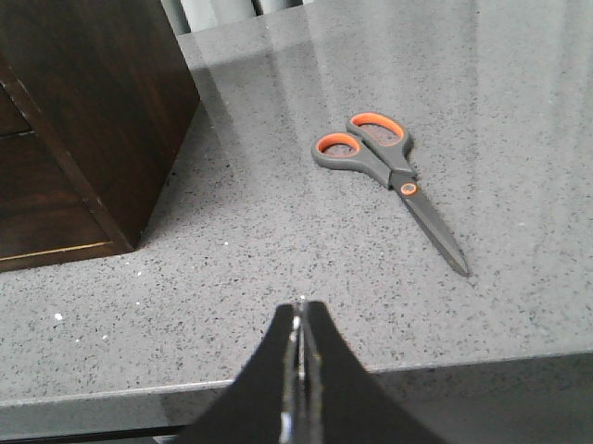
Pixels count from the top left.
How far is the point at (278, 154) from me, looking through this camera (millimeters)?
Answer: It's about 418mm away.
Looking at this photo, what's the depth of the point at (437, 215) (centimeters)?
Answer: 30.4cm, roughly.
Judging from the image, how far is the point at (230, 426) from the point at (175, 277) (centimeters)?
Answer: Roughly 27.5cm.
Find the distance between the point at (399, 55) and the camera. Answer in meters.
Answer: 0.510m or so.
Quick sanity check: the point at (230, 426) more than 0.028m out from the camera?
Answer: yes
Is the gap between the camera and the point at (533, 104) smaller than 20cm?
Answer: no
